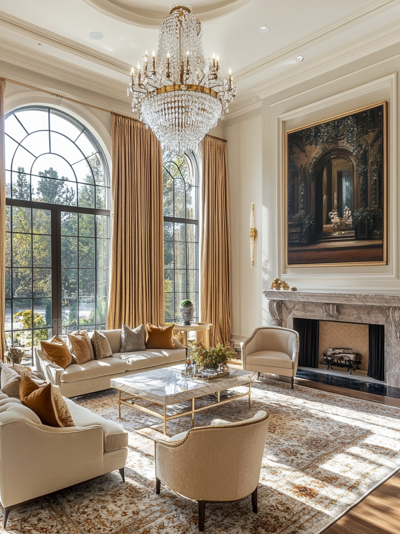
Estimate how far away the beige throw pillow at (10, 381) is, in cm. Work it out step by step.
Edges: (3, 364), (18, 398)
Actual size ≈ 29.3 cm
Size in pixels = √((18 − 3)² + (398 − 364)²) = 37 px
Focal length ≈ 410 px
Distance = focal length × actual size ÷ size in pixels = 410 × 29.3 ÷ 37 = 324.7 cm
